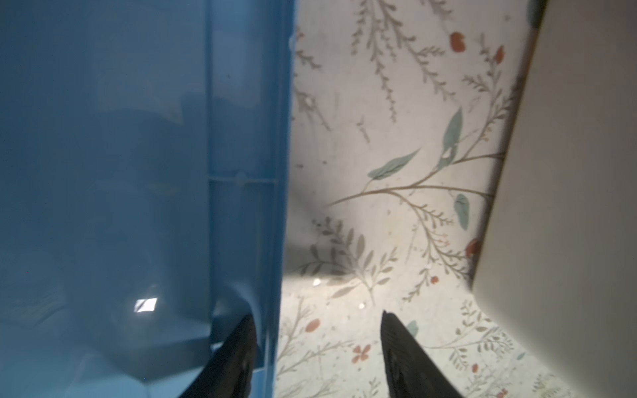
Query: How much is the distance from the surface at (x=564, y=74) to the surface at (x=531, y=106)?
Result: Around 1.5 cm.
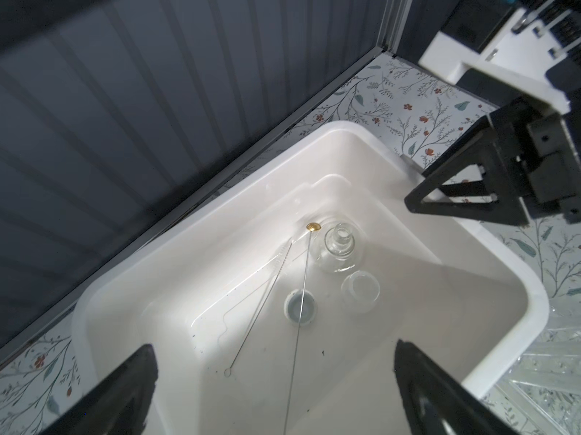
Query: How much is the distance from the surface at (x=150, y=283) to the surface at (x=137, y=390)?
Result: Around 20.1 cm.
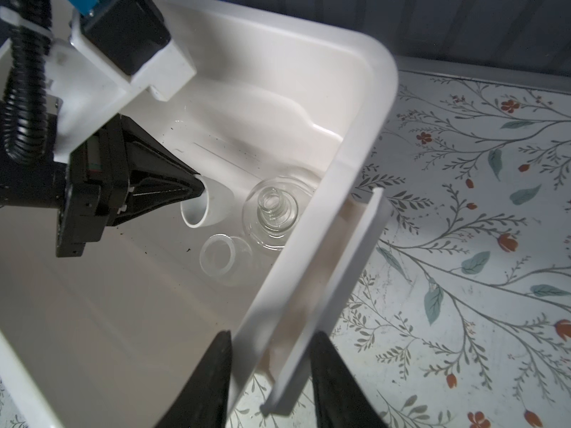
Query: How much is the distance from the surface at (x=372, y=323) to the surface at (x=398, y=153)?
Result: Around 17.8 cm.
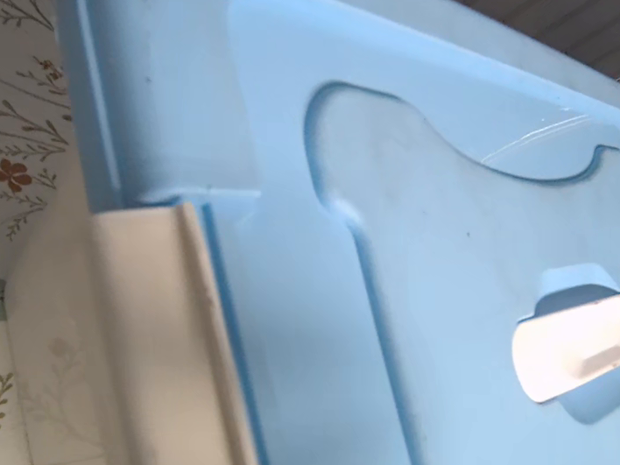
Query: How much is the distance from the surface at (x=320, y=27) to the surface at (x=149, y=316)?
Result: Around 9.0 cm.
